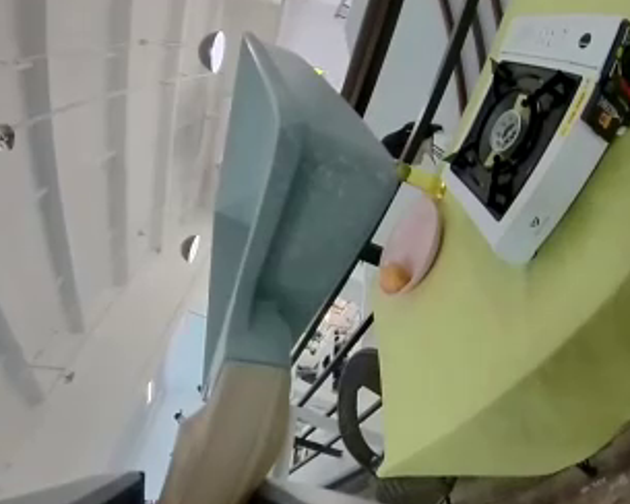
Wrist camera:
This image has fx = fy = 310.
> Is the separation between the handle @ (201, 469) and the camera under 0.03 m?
No
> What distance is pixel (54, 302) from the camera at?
3.06 m
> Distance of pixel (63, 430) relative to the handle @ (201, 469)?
4.69 m
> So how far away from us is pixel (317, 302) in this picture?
0.10 m
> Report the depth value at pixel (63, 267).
3.15 m
